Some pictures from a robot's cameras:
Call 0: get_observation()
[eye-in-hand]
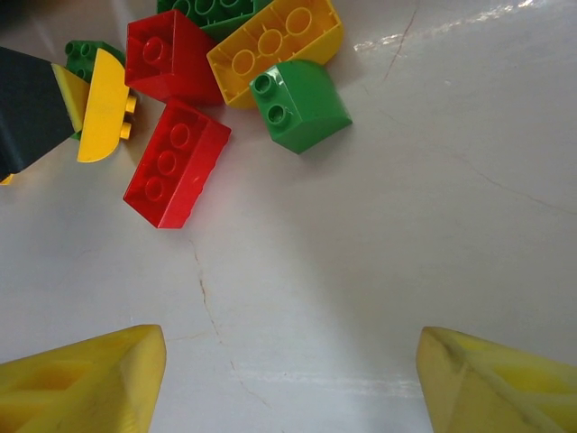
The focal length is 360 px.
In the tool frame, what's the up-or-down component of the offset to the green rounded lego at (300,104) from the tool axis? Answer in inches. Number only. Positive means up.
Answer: +1.9
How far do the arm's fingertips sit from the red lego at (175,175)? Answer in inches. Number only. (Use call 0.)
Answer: 4.8
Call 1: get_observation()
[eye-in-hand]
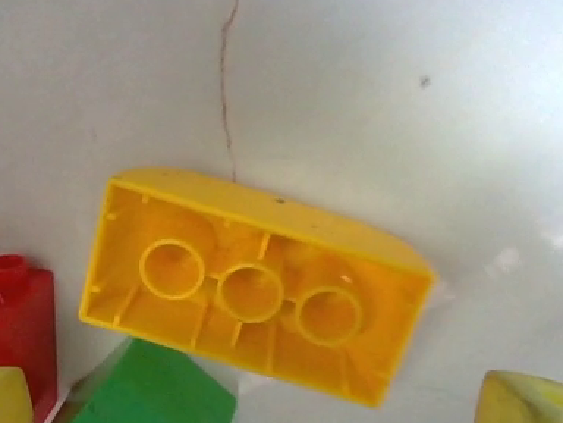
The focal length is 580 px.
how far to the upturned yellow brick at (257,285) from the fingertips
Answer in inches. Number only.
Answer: 1.1
